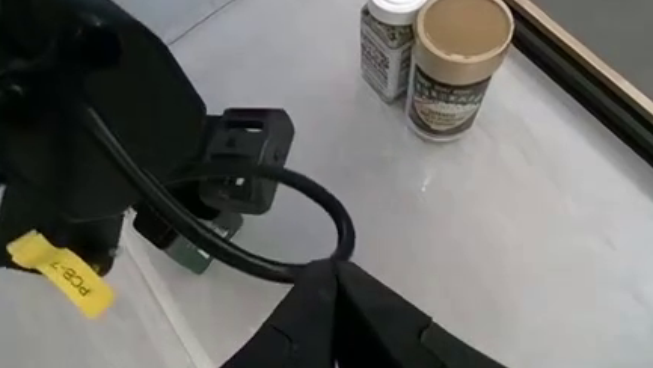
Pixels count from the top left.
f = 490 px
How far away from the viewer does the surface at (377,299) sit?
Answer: Around 3.3 inches.
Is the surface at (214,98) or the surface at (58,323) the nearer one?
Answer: The surface at (58,323).
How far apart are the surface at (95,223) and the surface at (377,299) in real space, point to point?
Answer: Around 6.5 inches.
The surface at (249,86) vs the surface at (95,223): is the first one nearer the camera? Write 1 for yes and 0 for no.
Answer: 0
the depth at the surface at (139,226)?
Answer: Around 12.8 inches.
